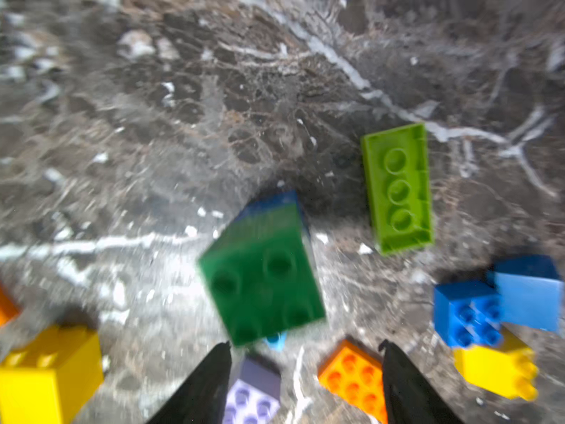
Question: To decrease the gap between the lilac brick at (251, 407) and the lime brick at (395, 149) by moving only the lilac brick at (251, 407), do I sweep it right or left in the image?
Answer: Right.

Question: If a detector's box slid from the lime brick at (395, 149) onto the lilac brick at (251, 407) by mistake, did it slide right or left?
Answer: Left.

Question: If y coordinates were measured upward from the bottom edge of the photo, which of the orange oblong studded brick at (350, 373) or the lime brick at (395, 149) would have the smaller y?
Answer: The orange oblong studded brick.

